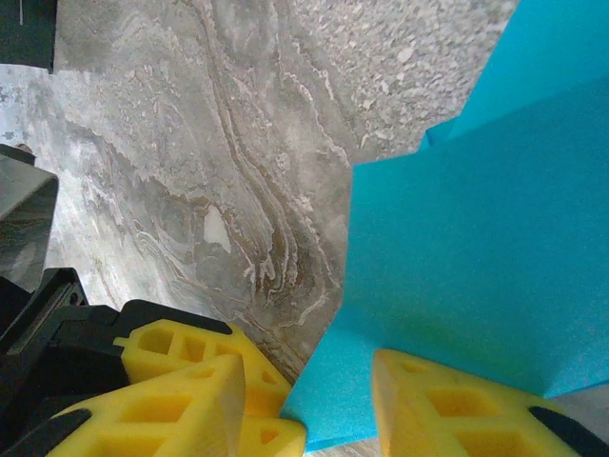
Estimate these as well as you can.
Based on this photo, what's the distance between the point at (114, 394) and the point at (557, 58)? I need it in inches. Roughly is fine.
Estimated: 4 in.
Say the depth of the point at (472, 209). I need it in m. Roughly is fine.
Roughly 0.07 m from the viewpoint.
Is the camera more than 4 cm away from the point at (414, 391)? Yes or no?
yes
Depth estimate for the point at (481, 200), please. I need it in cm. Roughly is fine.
7 cm from the camera.
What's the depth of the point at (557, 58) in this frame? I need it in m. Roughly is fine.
Maybe 0.05 m.
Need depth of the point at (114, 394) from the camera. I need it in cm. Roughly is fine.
7 cm or so.
